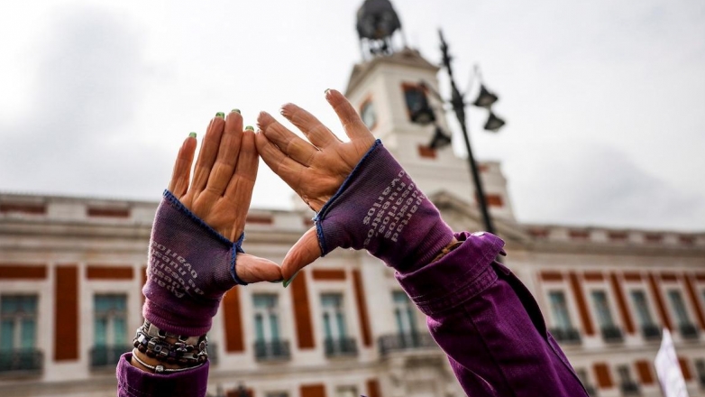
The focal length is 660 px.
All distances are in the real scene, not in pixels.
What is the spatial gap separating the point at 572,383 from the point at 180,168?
3.81ft

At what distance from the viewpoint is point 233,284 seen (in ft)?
5.46

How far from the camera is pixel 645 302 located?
86.8ft

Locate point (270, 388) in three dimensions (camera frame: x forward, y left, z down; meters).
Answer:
(18.71, 2.32, 5.40)

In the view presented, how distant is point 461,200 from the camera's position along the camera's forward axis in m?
23.6

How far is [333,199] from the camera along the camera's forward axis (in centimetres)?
165

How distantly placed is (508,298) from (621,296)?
26.6 m

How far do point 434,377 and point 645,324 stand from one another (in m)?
10.4

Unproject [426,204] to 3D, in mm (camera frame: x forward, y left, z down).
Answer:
(1655, -187, 15)

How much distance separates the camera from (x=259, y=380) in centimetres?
1861

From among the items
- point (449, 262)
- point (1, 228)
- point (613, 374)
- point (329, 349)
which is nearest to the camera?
point (449, 262)

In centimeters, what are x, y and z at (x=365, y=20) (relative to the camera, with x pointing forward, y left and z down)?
(2864, -57, -776)

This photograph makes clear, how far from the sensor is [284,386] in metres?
18.9

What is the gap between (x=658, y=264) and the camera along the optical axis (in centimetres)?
2758

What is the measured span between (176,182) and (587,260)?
2612 centimetres

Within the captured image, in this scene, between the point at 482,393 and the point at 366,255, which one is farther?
the point at 366,255

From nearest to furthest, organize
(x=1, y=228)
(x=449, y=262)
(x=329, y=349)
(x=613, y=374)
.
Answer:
(x=449, y=262), (x=1, y=228), (x=329, y=349), (x=613, y=374)

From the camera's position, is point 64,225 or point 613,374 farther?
point 613,374

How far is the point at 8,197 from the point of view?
17291mm

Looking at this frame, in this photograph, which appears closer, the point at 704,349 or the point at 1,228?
the point at 1,228

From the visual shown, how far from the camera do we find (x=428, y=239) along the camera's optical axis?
63.5 inches

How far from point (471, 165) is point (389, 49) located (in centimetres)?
2008

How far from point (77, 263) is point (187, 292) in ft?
56.7
